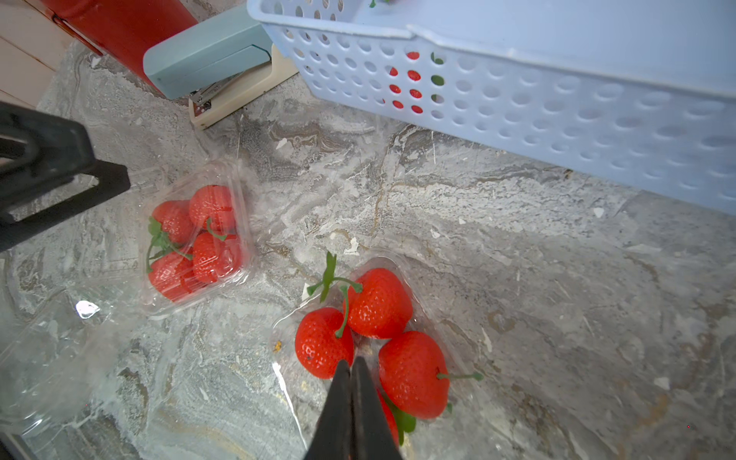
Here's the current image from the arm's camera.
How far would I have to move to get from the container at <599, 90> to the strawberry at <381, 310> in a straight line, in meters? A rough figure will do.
0.14
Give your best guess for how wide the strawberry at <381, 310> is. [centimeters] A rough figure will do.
4
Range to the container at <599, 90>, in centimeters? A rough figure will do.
11
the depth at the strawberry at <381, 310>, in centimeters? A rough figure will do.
15
